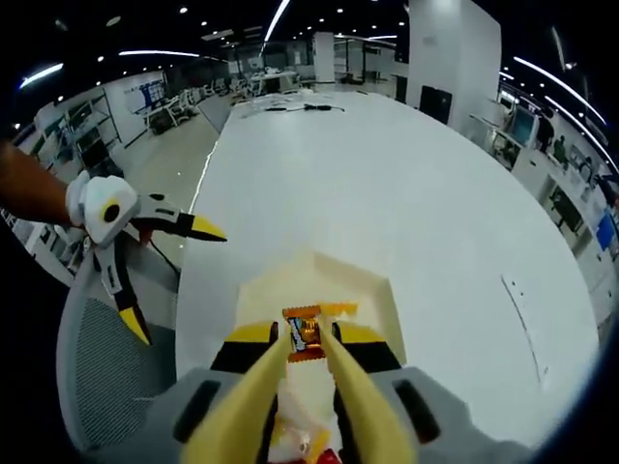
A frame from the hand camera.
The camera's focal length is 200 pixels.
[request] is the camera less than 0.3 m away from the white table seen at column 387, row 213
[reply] No.
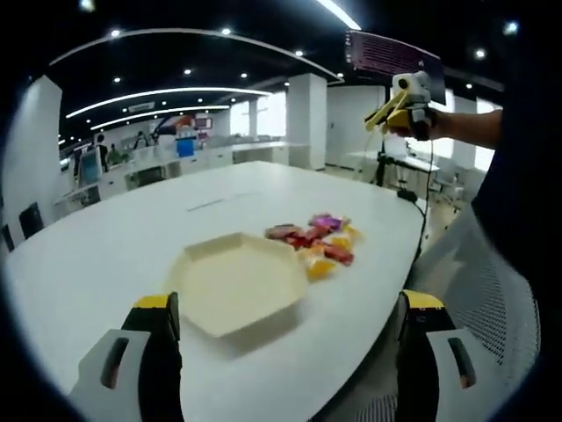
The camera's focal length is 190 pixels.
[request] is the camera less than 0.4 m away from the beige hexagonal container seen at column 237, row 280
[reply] Yes.
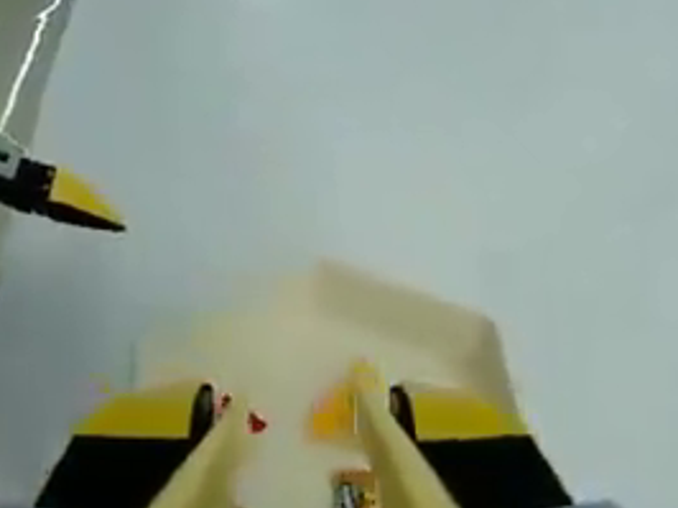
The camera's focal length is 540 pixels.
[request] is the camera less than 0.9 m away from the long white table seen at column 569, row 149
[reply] Yes.
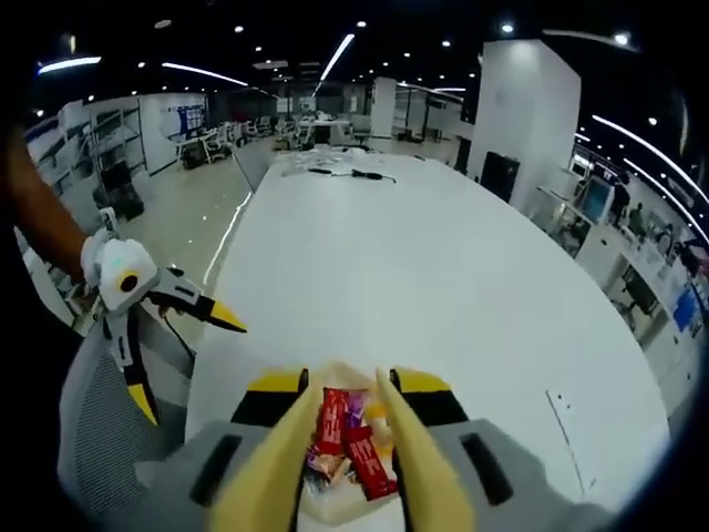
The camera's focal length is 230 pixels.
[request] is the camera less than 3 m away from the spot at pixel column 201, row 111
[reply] No.
